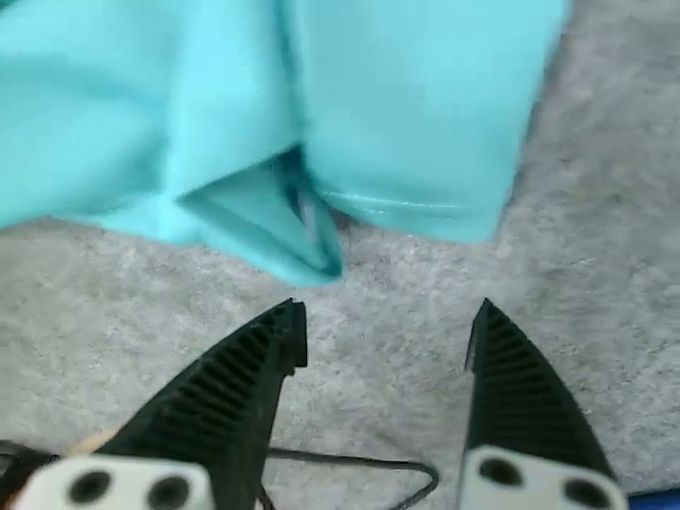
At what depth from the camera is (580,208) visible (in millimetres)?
158

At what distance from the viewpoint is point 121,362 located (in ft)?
0.744

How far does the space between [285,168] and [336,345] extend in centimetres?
8.7

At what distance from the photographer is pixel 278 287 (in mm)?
191

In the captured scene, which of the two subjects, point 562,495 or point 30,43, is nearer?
point 562,495

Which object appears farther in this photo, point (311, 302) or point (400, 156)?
point (311, 302)

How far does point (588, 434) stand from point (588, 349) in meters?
0.122

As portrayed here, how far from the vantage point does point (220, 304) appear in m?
0.200

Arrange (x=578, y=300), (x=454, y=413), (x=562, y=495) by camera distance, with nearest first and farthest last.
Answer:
(x=562, y=495)
(x=578, y=300)
(x=454, y=413)

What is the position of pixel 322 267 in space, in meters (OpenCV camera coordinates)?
(-0.004, 0.006, 0.161)

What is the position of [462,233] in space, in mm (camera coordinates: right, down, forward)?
(44, -5, 164)

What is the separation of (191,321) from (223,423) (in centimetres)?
12.5

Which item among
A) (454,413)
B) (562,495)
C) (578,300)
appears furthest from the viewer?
(454,413)

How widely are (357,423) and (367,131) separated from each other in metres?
0.150

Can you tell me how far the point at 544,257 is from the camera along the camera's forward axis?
170mm

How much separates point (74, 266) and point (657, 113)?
0.210m

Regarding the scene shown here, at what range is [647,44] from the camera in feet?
0.423

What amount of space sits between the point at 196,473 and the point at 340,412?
0.165 meters

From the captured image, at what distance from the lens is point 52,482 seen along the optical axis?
73 mm

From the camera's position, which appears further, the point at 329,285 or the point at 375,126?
the point at 329,285

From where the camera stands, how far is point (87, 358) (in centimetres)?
22.7

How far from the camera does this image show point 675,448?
0.219 meters

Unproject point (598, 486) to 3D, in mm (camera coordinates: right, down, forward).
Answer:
(40, 36, 72)
